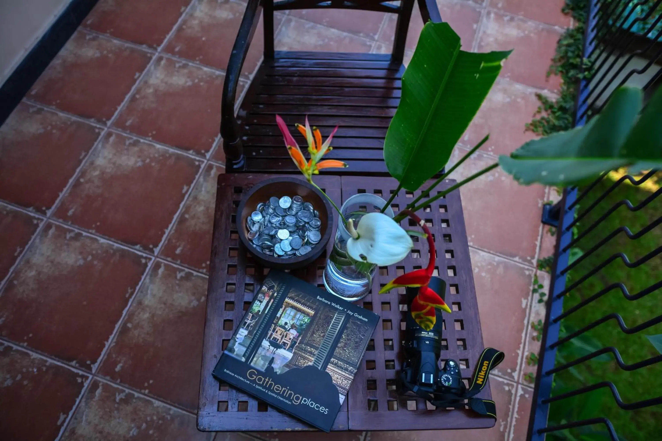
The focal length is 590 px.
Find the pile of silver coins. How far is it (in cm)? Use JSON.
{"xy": [284, 227], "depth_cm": 105.2}
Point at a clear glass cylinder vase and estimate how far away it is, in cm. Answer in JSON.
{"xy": [339, 259], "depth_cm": 97.3}
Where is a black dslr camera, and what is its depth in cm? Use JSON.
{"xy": [427, 355], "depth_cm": 95.9}
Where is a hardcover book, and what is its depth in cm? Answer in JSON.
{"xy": [298, 349], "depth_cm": 99.3}
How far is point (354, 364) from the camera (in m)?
0.990
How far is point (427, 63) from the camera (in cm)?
79.6
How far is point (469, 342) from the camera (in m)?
1.033
